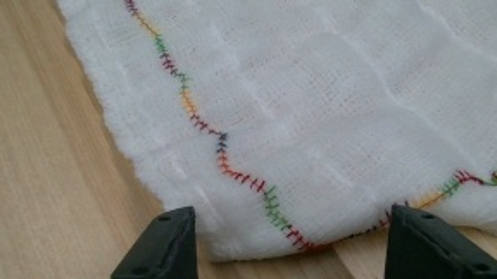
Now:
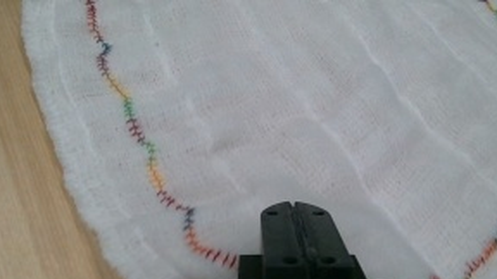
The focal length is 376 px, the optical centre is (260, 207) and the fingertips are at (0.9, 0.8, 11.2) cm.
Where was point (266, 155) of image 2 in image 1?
[290, 70]
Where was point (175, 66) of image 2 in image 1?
out of view
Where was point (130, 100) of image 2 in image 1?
[161, 37]
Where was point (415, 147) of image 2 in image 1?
[440, 52]
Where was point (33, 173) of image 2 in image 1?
[70, 101]
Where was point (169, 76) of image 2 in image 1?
[192, 3]
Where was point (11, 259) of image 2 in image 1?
[57, 174]
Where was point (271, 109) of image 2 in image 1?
[291, 26]
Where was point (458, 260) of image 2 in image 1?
[492, 154]
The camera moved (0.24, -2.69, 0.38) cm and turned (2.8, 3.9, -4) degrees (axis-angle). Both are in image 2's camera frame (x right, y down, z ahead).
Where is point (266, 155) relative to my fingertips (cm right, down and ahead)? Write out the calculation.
Same point in image 1: (290, 70)
Lens distortion: small
Without the rotation = (290, 70) rotated by (-2.8, -3.9, 4) degrees = (273, 92)
Parallax in y = 92 - 155 = -63 px
Pixels from centre = 92 - 207 = -115 px
Depth = (focal length * move down - pixels from centre * move ahead) / parallax = (376 * (-2.69) - (-115) * 0.38) / (-63) = (-1011.44 - (-43.7)) / (-63) = -967.74 / (-63) = 15.4 cm
Right of the camera = (x - centre x) * depth / focal length = (266 - 260) * 15.4 / 376 = 0.2 cm
Down from the camera = (y - centre y) * depth / focal length = (155 - 207) * 15.4 / 376 = -2.1 cm
Offset = (right, down, depth) - fingertips = (0.2, -2.1, 15.4) - (0.9, 0.8, 11.2) = (-0.7, -2.9, 4.2) cm
Is that point where the fingertips would close? no
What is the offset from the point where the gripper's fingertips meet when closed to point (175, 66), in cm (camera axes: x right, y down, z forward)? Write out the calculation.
Same point in image 1: out of view, so can't triangulate
Depth by eye: about 16.5 cm
Right of the camera = (x - centre x) * depth / focal length = (175 - 260) * 16.5 / 376 = -3.7 cm
Down from the camera = (y - centre y) * depth / focal length = (66 - 207) * 16.5 / 376 = -6.2 cm
Offset = (right, down, depth) - fingertips = (-3.7, -6.2, 16.5) - (0.9, 0.8, 11.2) = (-4.6, -7.0, 5.3) cm
Is that point where the fingertips would close? no
